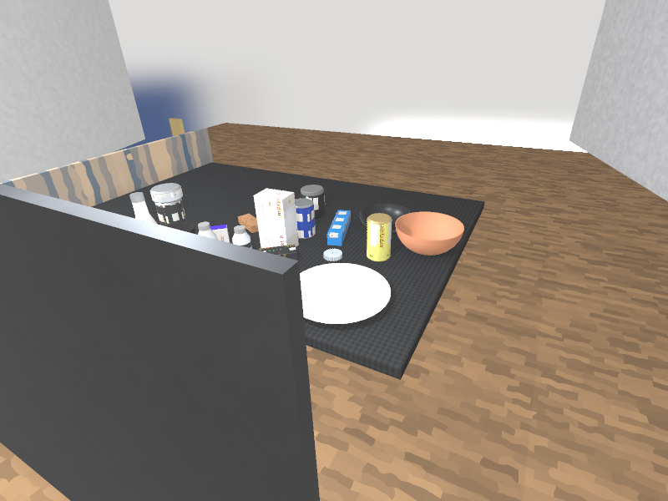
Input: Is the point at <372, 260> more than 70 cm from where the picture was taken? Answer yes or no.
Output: Yes
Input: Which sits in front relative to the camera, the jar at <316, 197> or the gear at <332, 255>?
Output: Looks like the gear.
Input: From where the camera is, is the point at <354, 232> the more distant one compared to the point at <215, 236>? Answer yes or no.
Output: Yes
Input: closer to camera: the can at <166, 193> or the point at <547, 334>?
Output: Looks like the can at <166, 193>.
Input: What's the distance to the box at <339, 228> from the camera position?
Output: Its depth is about 116.1 cm.
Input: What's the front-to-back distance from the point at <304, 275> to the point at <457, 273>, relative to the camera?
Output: It's 127.5 cm farther away.
